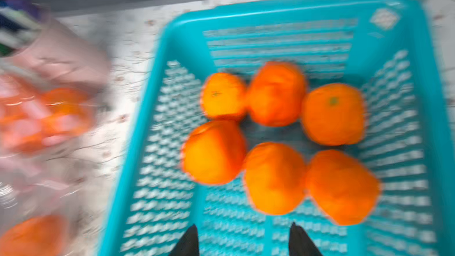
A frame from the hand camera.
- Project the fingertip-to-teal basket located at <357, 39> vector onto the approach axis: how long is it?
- 174 millimeters
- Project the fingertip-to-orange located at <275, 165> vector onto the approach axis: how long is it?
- 96 millimeters
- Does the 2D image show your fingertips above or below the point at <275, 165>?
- below
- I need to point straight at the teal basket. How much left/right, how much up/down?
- 122 millimeters right, 71 millimeters up
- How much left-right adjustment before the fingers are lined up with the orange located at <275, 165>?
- 27 millimeters right
